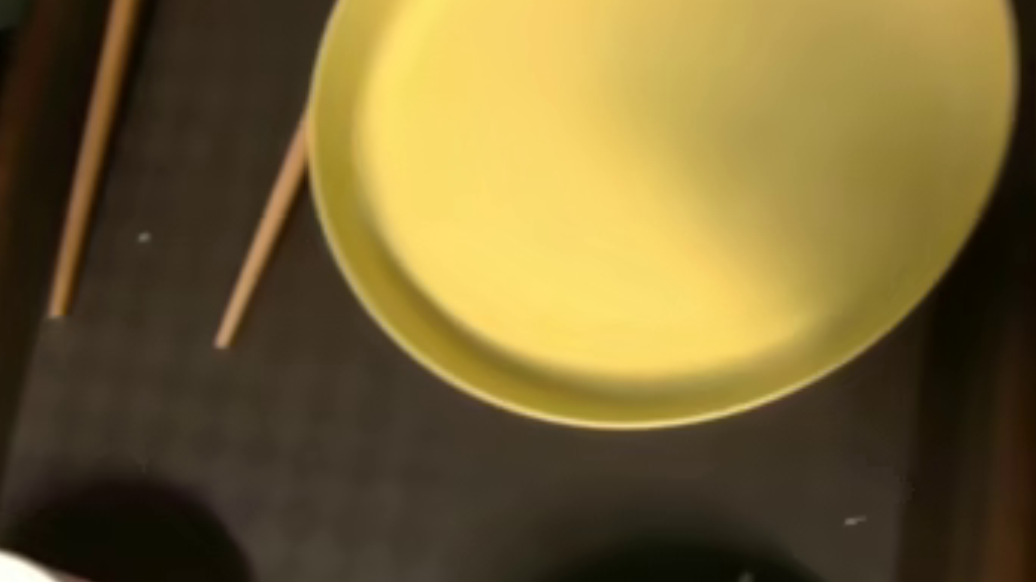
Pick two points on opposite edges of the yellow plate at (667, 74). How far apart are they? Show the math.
True size ≈ 18.2 cm
Opposite edges: (313, 128), (1007, 128)
Size in pixels = 1007 - 313 = 694 px
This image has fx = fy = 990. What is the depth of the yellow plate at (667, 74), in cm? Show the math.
Distance from the camera = focal length · true size / size in pixels = 990 · 18.2 / 694 = 26.0 cm
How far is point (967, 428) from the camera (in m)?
0.24
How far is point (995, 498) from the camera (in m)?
0.24
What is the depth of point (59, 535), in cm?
31.6
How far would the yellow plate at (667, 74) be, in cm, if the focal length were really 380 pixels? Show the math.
Distance from the camera = focal length · true size / size in pixels = 380 · 18.2 / 694 = 10.0 cm
